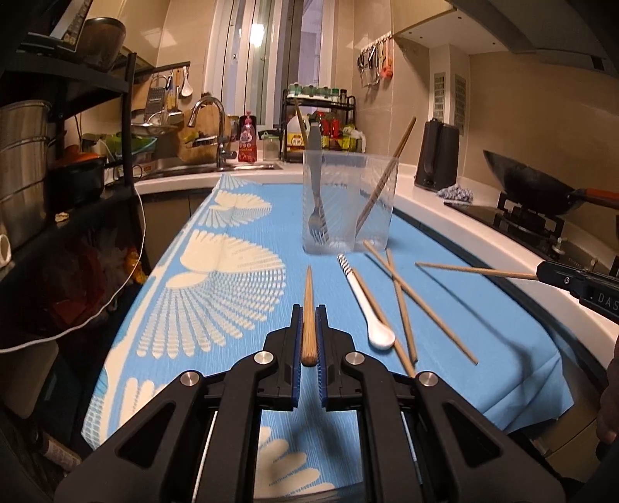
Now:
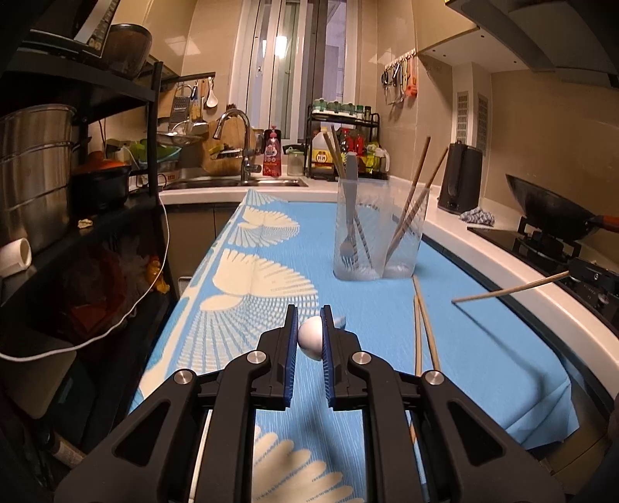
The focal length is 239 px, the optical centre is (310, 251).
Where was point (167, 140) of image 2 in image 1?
[143, 131]
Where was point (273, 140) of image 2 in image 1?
[248, 126]
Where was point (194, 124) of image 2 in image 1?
[169, 114]
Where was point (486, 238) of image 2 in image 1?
[464, 212]
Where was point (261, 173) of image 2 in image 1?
[237, 159]
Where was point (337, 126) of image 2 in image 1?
[312, 110]
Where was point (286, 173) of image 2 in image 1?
[262, 158]
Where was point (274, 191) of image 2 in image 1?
[248, 175]
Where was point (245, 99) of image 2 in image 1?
[220, 87]
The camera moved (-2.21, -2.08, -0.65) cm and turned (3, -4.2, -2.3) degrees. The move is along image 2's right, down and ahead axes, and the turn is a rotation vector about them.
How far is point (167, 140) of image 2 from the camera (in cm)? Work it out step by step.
Same point in image 1: (143, 131)
Lens distortion: too large to triangulate
Depth by eye: about 90.1 cm
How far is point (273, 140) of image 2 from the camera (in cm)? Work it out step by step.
Same point in image 1: (248, 126)
Lens distortion: too large to triangulate
Depth by eye: about 116.8 cm
